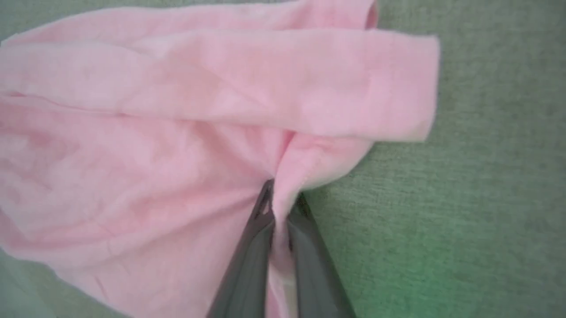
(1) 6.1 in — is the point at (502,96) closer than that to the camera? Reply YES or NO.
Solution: YES
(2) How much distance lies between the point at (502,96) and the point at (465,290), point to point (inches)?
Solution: Looks like 2.7 in.
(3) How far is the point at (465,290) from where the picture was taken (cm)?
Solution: 7.6 cm, roughly.
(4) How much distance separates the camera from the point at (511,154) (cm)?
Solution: 6.9 cm, roughly.
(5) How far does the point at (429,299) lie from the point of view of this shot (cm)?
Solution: Its depth is about 8.0 cm.
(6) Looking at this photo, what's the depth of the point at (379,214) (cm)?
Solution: 8.5 cm from the camera.
